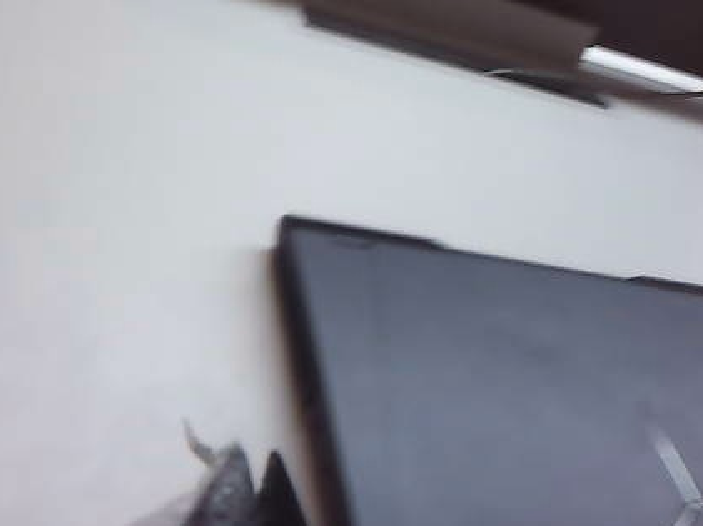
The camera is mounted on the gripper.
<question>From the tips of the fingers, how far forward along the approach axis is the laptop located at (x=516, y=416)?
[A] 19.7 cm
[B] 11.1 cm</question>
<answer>A</answer>
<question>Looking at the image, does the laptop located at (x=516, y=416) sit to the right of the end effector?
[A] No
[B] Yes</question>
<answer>B</answer>
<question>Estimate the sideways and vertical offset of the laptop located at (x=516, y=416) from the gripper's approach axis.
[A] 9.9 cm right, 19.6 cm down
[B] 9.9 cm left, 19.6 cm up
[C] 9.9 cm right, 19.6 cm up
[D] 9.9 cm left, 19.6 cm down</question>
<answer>A</answer>
